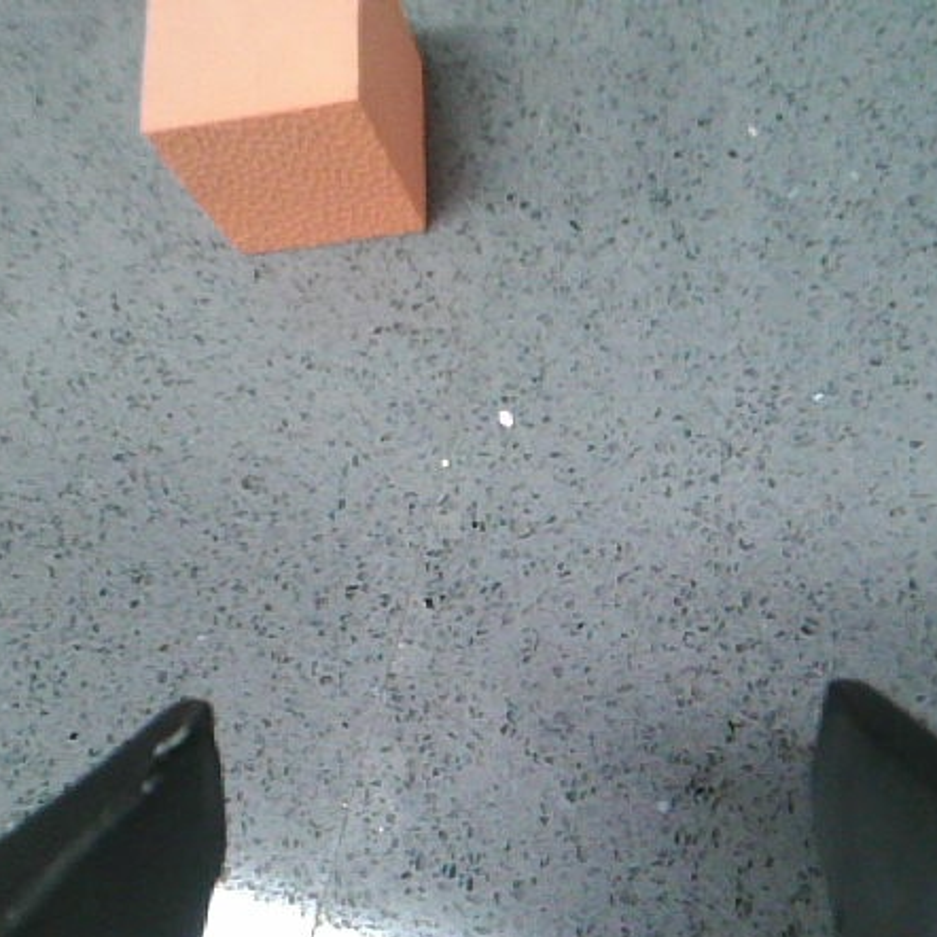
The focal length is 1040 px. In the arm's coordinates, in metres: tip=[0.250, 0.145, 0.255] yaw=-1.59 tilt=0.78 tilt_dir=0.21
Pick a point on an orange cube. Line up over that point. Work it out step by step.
Orange cube: pixel (280, 104)
Spot straight below the gripper: (679, 849)
Offset right in the picture ≈ -0.078 m
Offset up in the picture ≈ 0.176 m
Picture right, in the arm's axes = (cos(yaw), sin(yaw)) = (cos(-1.59), sin(-1.59)) = (-0.019, -1.000)
Picture up, in the arm's axes = (-sin(yaw), cos(yaw)) = (1.000, -0.019)
Move = offset right * picture right + offset up * picture up = -0.078 * (-0.019, -1.000) + 0.176 * (1.000, -0.019) = (0.177, 0.075) m
Goal = tip + move = (0.250, 0.145) + (0.177, 0.075) = (0.427, 0.220) m
Distance to move = sqrt(0.177^2 + 0.075^2) = 0.192 m
Lined up already (within 0.02 m)? 0.192 >= 0.02, so no
